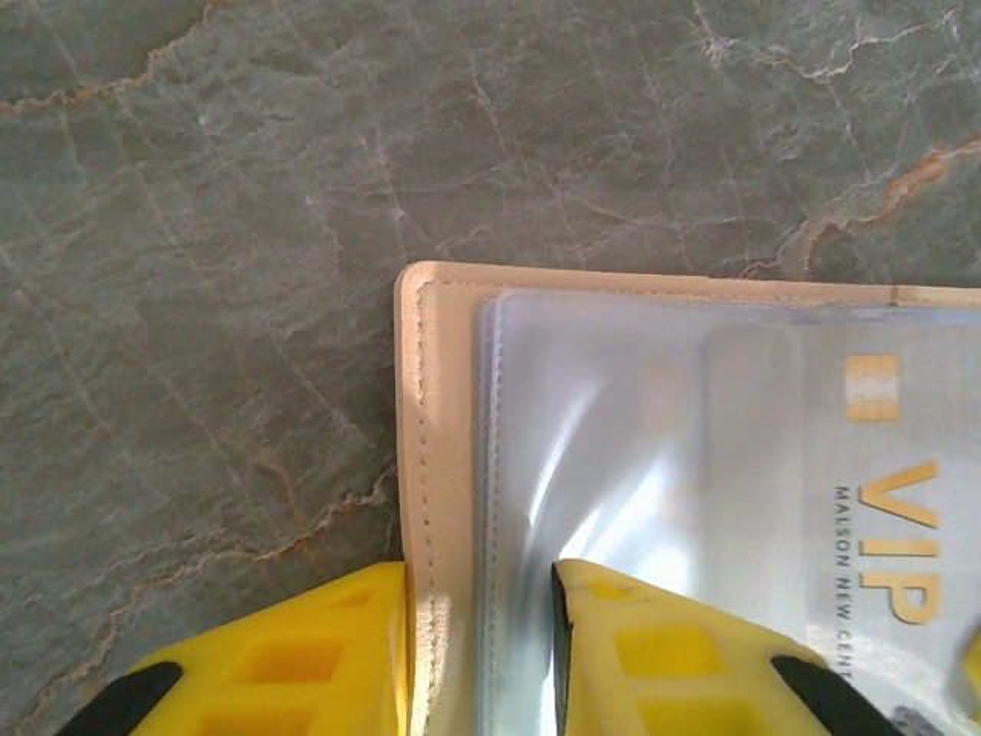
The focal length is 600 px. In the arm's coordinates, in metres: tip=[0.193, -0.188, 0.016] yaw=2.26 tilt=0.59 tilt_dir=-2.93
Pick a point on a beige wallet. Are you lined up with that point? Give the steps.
Beige wallet: pixel (434, 430)
Going straight down, the gripper lands at: (490, 592)
Offset right in the picture: about -0.009 m
Offset up in the picture: about 0.025 m
Picture right, in the arm's axes = (cos(yaw), sin(yaw)) = (cos(2.26), sin(2.26)) = (-0.636, 0.772)
Picture up, in the arm's axes = (-sin(yaw), cos(yaw)) = (-0.772, -0.636)
Move = offset right * picture right + offset up * picture up = -0.009 * (-0.636, 0.772) + 0.025 * (-0.772, -0.636) = (-0.014, -0.023) m
Goal = tip + move = (0.193, -0.188) + (-0.014, -0.023) = (0.179, -0.211) m
Distance to move = sqrt((-0.014)^2 + (-0.023)^2) = 0.027 m
Lined up (within 0.02 m)? 0.027 >= 0.02, so no
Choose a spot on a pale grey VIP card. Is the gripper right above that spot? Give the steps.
Pale grey VIP card: pixel (882, 460)
Going straight down, the gripper lands at: (490, 592)
Offset right in the picture: about 0.069 m
Offset up in the picture: about 0.018 m
Picture right, in the arm's axes = (cos(yaw), sin(yaw)) = (cos(2.26), sin(2.26)) = (-0.636, 0.772)
Picture up, in the arm's axes = (-sin(yaw), cos(yaw)) = (-0.772, -0.636)
Move = offset right * picture right + offset up * picture up = 0.069 * (-0.636, 0.772) + 0.018 * (-0.772, -0.636) = (-0.058, 0.042) m
Goal = tip + move = (0.193, -0.188) + (-0.058, 0.042) = (0.135, -0.146) m
Distance to move = sqrt((-0.058)^2 + 0.042^2) = 0.072 m
Lined up (within 0.02 m)? 0.072 >= 0.02, so no
